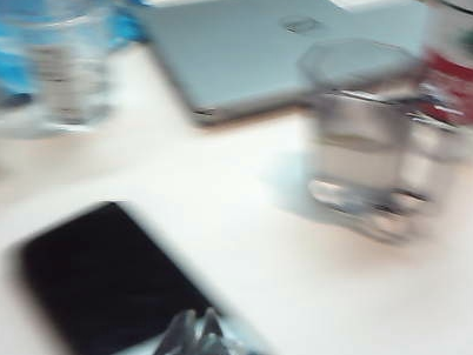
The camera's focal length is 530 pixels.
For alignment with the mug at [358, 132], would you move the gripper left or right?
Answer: right
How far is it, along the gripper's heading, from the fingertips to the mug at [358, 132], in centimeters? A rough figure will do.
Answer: around 22 cm
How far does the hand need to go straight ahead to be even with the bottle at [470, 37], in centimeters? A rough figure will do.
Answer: around 28 cm
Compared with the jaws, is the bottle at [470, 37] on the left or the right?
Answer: right
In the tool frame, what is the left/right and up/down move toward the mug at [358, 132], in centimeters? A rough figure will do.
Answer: right: 7 cm, down: 9 cm
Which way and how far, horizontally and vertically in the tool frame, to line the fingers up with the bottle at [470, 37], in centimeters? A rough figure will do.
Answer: right: 16 cm, down: 5 cm
